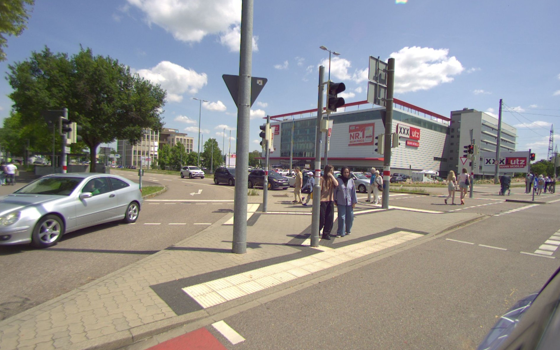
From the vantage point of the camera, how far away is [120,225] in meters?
7.70

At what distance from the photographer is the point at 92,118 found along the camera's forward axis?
2339 cm

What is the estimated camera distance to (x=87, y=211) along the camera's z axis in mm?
6607

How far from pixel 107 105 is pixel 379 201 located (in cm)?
2153

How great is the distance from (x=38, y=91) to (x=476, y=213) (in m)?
27.5

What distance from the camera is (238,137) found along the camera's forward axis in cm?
518

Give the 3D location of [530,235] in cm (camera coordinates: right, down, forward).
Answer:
(605, 140, 719)

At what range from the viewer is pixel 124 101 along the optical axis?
2278 cm

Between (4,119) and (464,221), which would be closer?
(464,221)

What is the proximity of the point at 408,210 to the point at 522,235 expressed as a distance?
4637 mm

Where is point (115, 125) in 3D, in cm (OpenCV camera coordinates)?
(-1405, -402, 2468)

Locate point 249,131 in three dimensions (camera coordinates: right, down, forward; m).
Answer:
(-0.54, -0.75, 5.27)

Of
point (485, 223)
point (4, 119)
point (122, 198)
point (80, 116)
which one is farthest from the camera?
point (4, 119)

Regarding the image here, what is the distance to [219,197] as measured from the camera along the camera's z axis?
52.3 feet

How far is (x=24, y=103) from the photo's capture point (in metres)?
22.2

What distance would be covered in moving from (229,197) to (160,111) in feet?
57.0

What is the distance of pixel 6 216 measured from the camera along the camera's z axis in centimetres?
522

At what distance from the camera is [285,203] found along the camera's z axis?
13.5 metres

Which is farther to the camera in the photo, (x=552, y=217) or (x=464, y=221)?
(x=552, y=217)

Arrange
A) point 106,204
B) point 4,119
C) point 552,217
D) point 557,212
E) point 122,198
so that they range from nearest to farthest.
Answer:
point 106,204 → point 122,198 → point 552,217 → point 557,212 → point 4,119

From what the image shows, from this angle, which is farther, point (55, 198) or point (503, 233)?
point (503, 233)

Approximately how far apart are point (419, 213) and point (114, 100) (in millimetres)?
23417

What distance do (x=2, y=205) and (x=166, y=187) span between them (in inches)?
704
